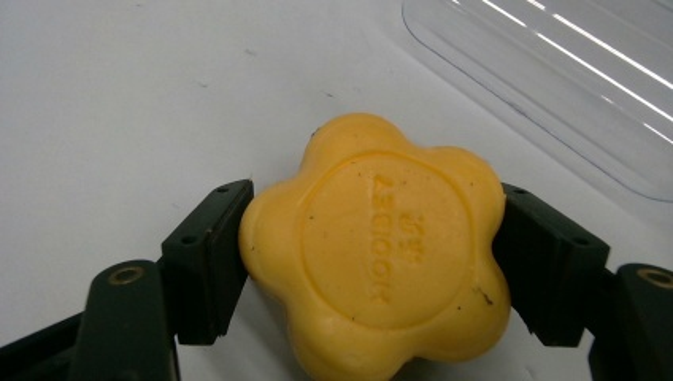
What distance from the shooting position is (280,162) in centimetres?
11.7

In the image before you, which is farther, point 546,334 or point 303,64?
point 303,64

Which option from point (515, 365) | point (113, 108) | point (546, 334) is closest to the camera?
point (546, 334)

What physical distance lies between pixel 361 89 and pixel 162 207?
8.0cm

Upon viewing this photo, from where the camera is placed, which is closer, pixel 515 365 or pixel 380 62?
pixel 515 365

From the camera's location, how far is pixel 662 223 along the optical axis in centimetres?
11.3

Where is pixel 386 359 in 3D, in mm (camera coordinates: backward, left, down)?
(-63, -9, 31)

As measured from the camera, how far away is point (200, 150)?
119 mm

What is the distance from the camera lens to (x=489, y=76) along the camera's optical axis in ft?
0.43

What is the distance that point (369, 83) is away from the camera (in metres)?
0.13

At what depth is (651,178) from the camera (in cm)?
11.8

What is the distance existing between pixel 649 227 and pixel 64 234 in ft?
0.62

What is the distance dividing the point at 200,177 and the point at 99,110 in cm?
4.7

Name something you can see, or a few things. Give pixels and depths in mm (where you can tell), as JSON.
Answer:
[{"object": "flower-shaped yellow soap", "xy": [381, 245], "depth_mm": 66}, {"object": "clear lid", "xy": [573, 88]}]

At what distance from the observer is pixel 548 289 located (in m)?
0.07

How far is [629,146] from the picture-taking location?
0.12m

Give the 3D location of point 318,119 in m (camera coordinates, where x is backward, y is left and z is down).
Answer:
(-0.123, 0.006, -0.025)

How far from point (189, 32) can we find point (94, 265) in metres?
0.09
